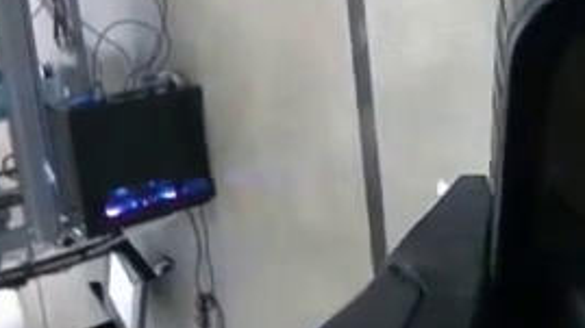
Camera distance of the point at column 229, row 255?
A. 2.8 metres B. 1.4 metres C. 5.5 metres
A.

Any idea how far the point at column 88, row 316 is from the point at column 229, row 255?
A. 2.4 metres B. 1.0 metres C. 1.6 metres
C.

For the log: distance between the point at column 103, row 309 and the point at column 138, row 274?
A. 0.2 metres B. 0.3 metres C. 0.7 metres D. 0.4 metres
C.

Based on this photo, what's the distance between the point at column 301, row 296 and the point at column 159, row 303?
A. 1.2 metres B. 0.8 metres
A.

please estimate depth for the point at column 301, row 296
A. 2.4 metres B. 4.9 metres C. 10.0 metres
A.

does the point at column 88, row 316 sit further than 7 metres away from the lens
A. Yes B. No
B.

